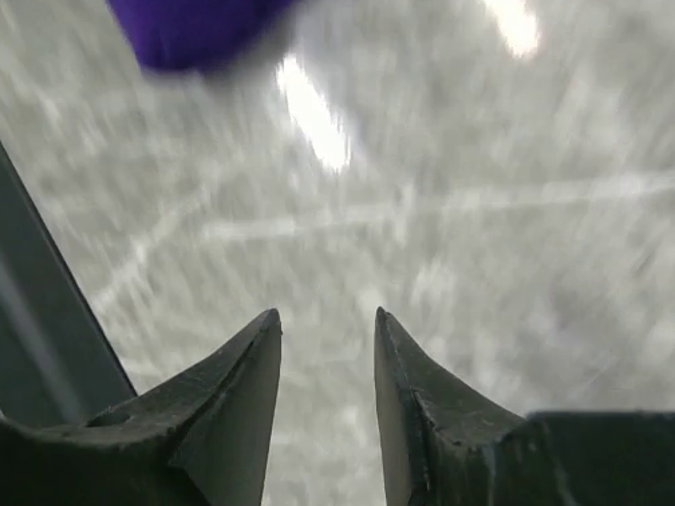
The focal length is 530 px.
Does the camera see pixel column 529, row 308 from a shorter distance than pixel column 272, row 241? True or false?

True

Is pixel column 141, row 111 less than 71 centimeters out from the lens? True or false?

True

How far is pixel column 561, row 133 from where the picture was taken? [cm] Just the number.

23.6

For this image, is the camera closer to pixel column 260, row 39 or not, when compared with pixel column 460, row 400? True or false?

False

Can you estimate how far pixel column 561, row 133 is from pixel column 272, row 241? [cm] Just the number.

15.6

